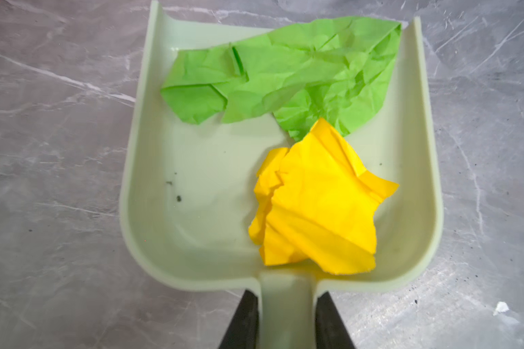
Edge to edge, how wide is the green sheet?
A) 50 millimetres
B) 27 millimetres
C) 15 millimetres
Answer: A) 50 millimetres
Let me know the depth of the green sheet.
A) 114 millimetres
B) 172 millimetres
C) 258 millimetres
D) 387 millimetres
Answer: A) 114 millimetres
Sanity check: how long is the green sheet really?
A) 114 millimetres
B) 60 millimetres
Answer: A) 114 millimetres
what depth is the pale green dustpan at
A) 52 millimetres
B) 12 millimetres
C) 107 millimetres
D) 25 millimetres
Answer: C) 107 millimetres
